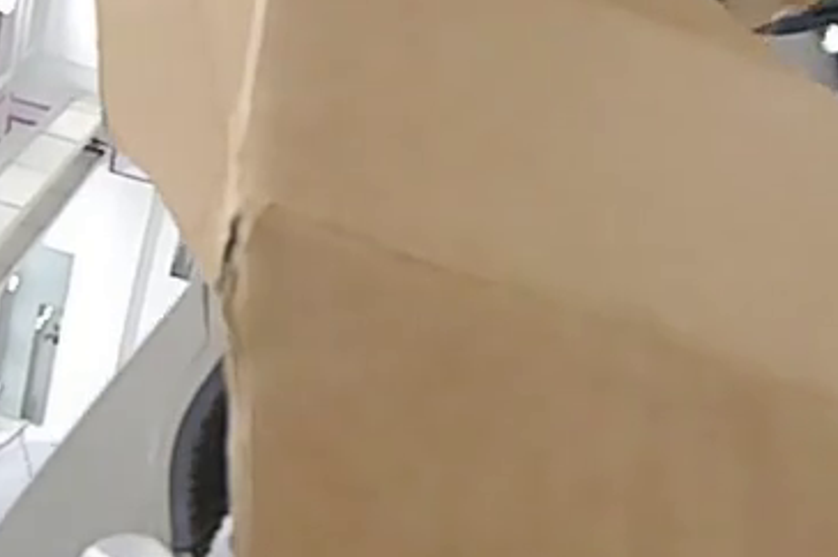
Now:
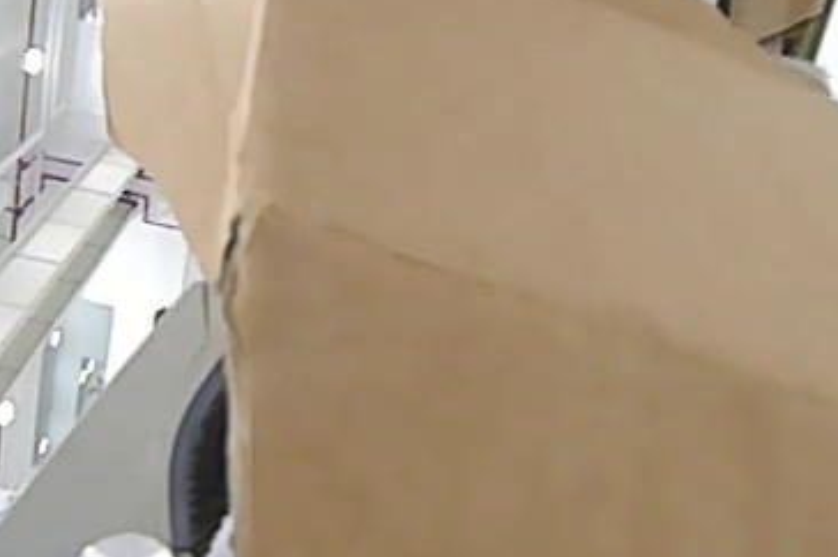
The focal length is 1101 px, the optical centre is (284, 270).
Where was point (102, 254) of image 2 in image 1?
[65, 200]
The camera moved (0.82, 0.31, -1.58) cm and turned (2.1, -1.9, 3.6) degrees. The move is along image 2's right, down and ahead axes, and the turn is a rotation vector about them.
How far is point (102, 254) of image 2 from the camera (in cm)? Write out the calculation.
Match in image 1: (65, 200)
Lens distortion: small
With the camera's turn undone = (65, 200) rotated by (-2.1, 1.9, -3.6) degrees = (100, 253)
Parallax in x = 100 - 102 = -2 px, too small to triangulate
Depth ≈ 705.1 cm
